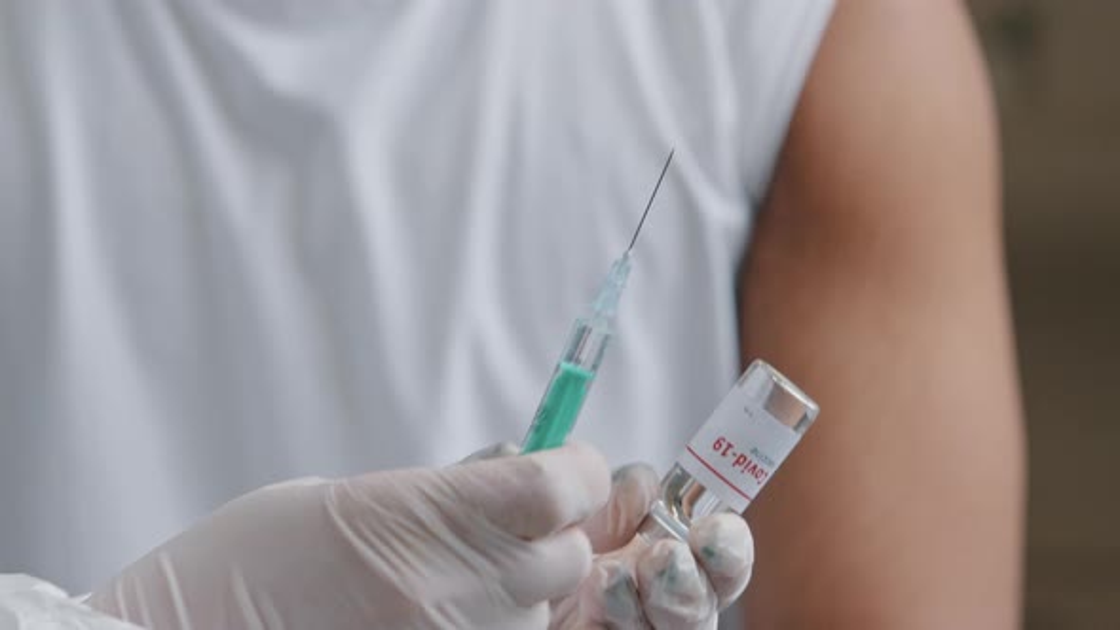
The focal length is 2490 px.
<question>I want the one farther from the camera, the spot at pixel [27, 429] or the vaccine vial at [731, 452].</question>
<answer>spot at pixel [27, 429]</answer>
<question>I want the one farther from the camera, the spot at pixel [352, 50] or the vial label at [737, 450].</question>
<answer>spot at pixel [352, 50]</answer>
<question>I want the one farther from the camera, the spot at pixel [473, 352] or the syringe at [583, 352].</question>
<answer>spot at pixel [473, 352]</answer>
